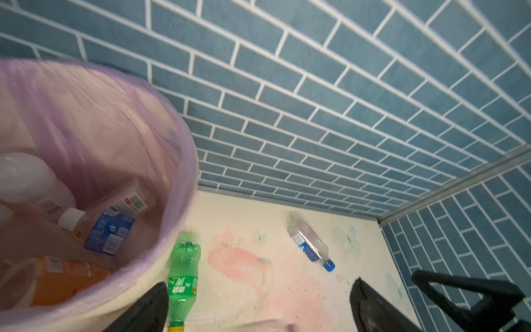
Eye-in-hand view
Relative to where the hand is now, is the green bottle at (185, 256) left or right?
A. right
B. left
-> B
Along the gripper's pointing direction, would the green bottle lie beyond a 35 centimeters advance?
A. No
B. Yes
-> A
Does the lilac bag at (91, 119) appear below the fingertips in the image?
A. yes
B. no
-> B
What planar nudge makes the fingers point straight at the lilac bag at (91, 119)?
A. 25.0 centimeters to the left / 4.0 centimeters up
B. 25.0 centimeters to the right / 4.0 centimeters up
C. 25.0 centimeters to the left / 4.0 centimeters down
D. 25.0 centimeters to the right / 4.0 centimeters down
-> A
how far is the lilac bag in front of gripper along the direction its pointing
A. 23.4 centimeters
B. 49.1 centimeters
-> A
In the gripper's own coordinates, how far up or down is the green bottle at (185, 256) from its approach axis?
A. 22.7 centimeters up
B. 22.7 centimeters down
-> B
